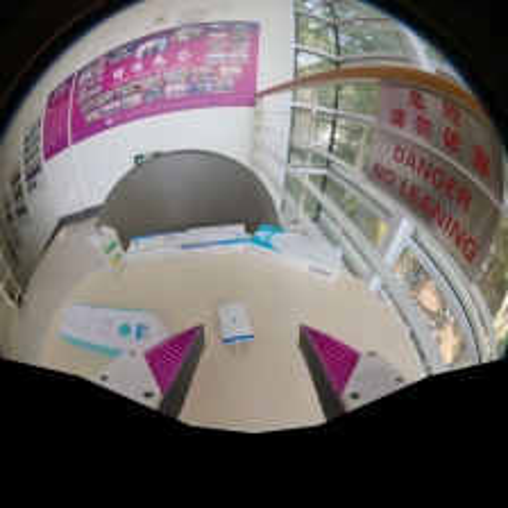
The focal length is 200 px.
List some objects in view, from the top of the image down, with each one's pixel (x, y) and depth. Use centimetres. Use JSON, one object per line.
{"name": "white metal railing", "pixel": [268, 164], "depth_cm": 205.3}
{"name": "gray chair", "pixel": [182, 189], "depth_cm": 85.9}
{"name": "white medicine box", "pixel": [225, 239], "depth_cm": 33.8}
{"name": "white medicine box", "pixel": [153, 246], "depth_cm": 32.0}
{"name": "white medicine box", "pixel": [107, 248], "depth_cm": 25.4}
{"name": "white medicine box", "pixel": [314, 257], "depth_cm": 30.9}
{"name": "white power strip", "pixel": [96, 327], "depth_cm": 17.5}

